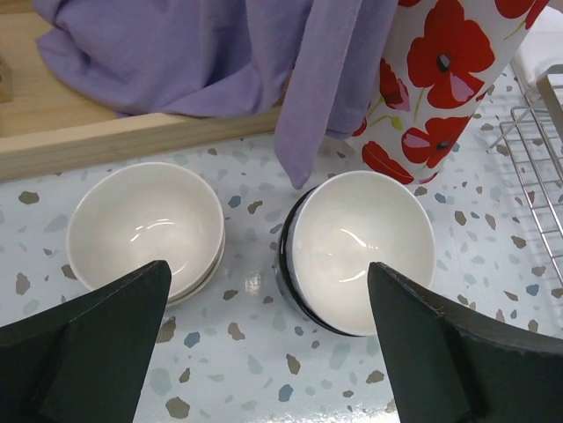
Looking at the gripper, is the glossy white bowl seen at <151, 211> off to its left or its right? Left.
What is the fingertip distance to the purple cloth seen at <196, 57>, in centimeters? Around 26.1 centimeters.
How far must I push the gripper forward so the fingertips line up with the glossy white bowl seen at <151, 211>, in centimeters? Around 12.7 centimeters.
